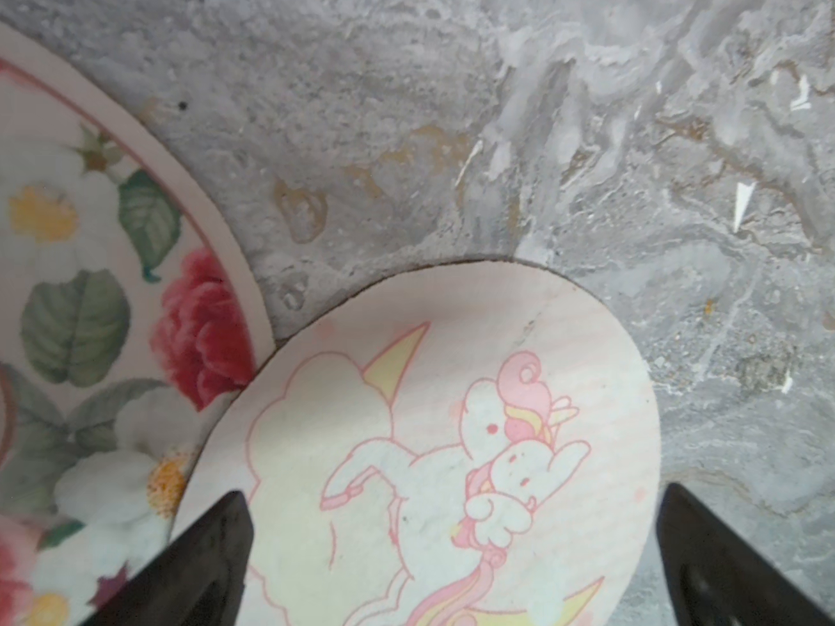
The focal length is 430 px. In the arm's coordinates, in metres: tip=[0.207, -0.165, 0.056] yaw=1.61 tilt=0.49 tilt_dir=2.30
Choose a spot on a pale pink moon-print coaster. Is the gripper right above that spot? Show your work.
Pale pink moon-print coaster: at (437, 448)
Where the gripper would land: (405, 408)
Gap right in the picture ~ 0.010 m
Gap up in the picture ~ -0.015 m
Picture right, in the arm's axes = (cos(yaw), sin(yaw)) = (cos(1.61), sin(1.61)) = (-0.039, 0.999)
Picture up, in the arm's axes = (-sin(yaw), cos(yaw)) = (-0.999, -0.039)
Move = gap right * picture right + gap up * picture up = 0.010 * (-0.039, 0.999) + (-0.015) * (-0.999, -0.039) = (0.015, 0.011) m
Goal = tip + move = (0.207, -0.165) + (0.015, 0.011) = (0.222, -0.154) m
Distance to move = sqrt(0.015**2 + 0.011**2) = 0.019 m
Lined up (within 0.02 m)? 0.019 < 0.02, so yes
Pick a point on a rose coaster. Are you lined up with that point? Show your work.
Rose coaster: at (62, 336)
Where the gripper would land: (405, 408)
Gap right in the picture ~ -0.081 m
Gap up in the picture ~ 0.033 m
Picture right, in the arm's axes = (cos(yaw), sin(yaw)) = (cos(1.61), sin(1.61)) = (-0.039, 0.999)
Picture up, in the arm's axes = (-sin(yaw), cos(yaw)) = (-0.999, -0.039)
Move = gap right * picture right + gap up * picture up = -0.081 * (-0.039, 0.999) + 0.033 * (-0.999, -0.039) = (-0.030, -0.082) m
Goal = tip + move = (0.207, -0.165) + (-0.030, -0.082) = (0.177, -0.247) m
Distance to move = sqrt((-0.030)**2 + (-0.082)**2) = 0.087 m
Lined up (within 0.02 m)? 0.087 >= 0.02, so no
